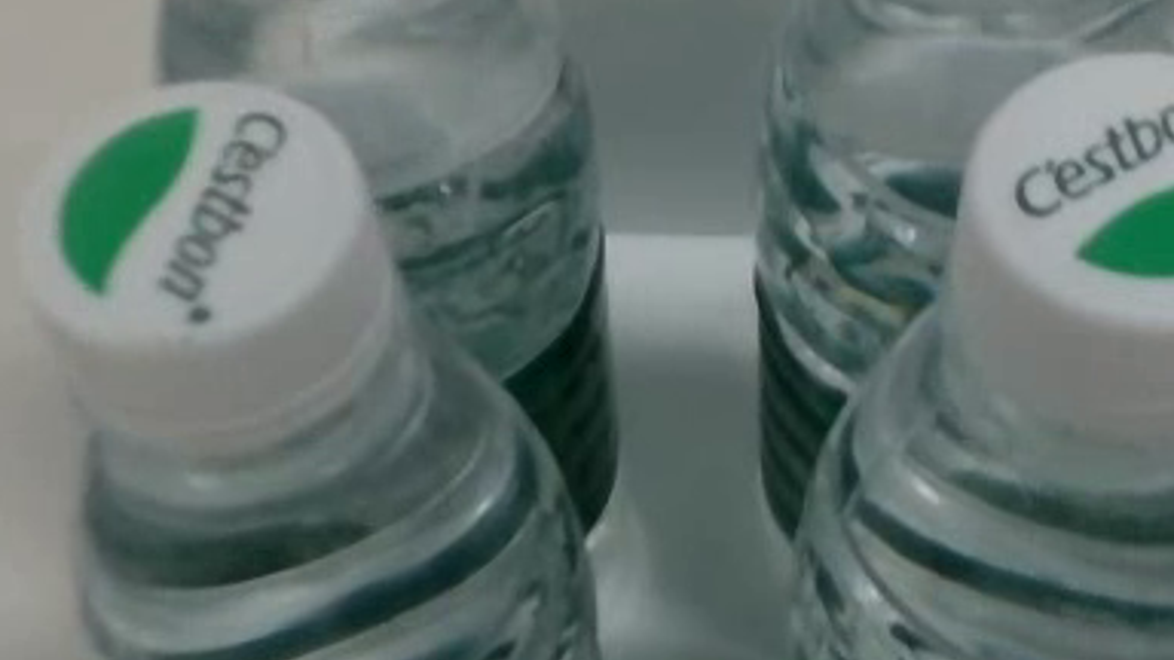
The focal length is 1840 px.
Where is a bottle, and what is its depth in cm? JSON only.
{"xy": [334, 572], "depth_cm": 18.7}
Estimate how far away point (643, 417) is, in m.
0.374
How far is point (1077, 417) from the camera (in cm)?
16.7
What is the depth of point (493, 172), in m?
0.234
